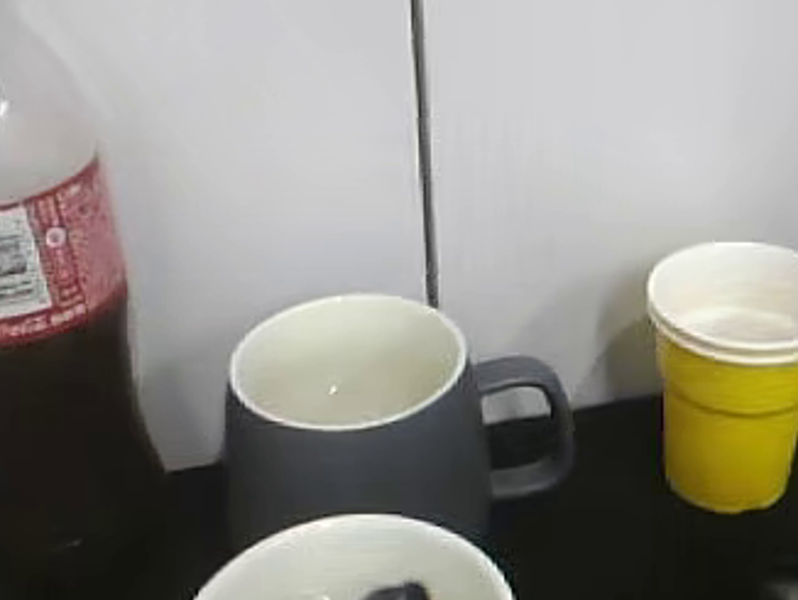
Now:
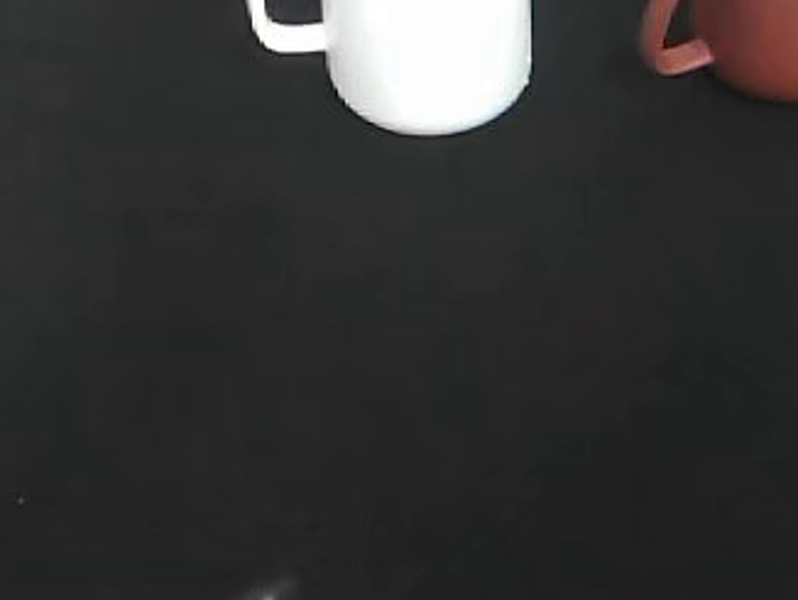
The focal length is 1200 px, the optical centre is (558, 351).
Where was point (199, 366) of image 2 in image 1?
out of view
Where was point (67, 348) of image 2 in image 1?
out of view
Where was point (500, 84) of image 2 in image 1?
out of view
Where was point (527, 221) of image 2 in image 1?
out of view
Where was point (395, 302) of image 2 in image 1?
out of view
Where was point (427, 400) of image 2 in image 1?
out of view
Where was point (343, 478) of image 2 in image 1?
out of view
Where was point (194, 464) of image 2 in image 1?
out of view
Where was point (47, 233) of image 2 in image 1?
out of view
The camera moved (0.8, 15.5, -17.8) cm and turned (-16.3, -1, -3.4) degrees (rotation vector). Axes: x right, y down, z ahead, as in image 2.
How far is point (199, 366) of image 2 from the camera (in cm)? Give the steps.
Same point in image 1: out of view, so can't triangulate
Depth: about 40.9 cm
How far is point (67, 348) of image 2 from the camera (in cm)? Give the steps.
Same point in image 1: out of view, so can't triangulate
Depth: about 41.2 cm
